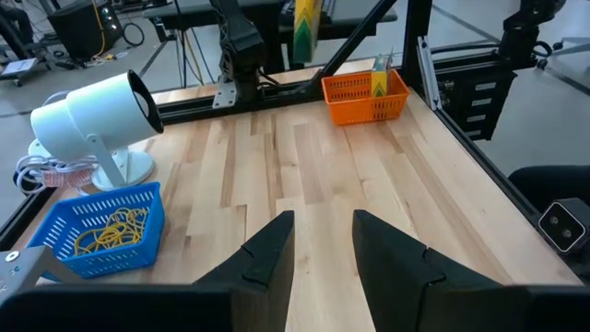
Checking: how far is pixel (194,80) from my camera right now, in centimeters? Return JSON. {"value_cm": 123}
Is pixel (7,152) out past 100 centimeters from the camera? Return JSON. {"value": true}
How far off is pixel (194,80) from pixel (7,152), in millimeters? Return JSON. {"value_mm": 2326}
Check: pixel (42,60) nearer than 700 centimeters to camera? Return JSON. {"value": true}
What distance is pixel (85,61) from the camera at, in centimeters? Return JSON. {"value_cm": 380}
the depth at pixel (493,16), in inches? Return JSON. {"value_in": 131}
